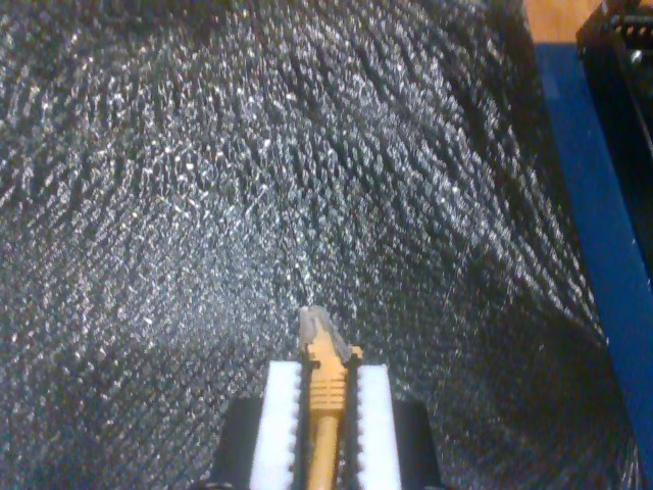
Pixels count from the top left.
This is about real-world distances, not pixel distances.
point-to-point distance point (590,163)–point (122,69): 372 mm.
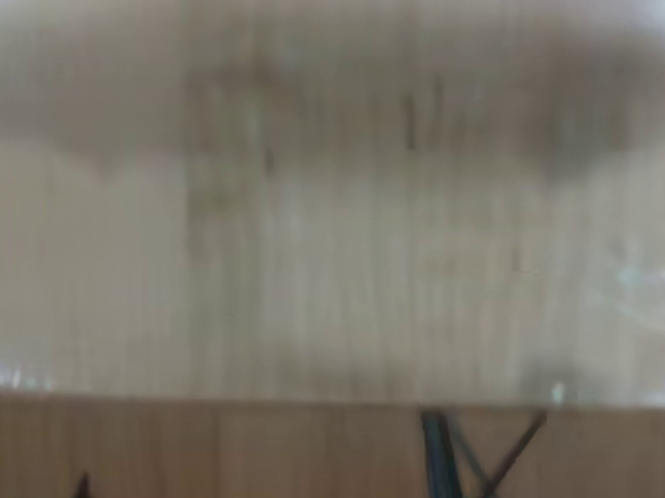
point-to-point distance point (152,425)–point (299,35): 660 mm.
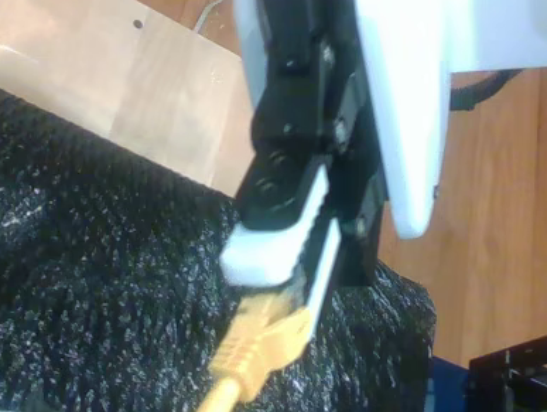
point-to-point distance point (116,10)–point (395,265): 1357 mm.
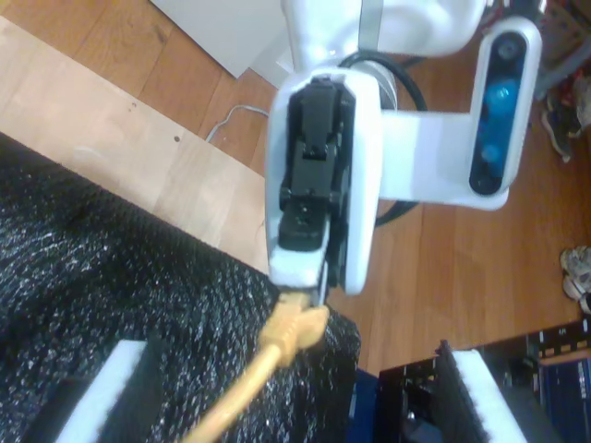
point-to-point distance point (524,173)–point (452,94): 649 mm.
